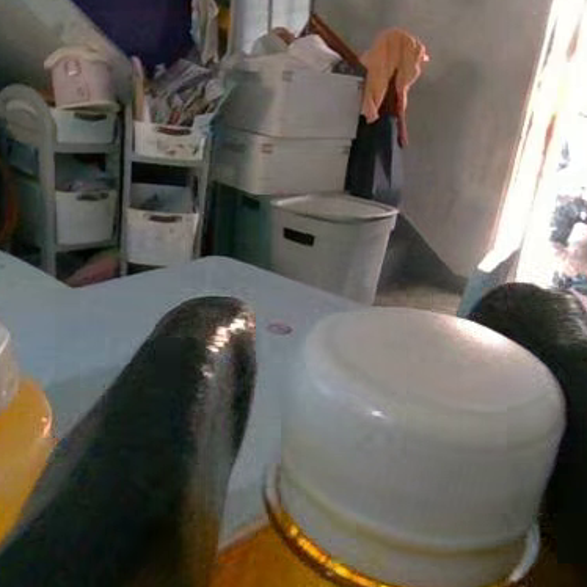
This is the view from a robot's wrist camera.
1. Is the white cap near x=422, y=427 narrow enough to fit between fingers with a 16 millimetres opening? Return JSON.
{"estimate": false}
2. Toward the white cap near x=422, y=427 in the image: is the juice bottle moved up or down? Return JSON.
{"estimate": "up"}
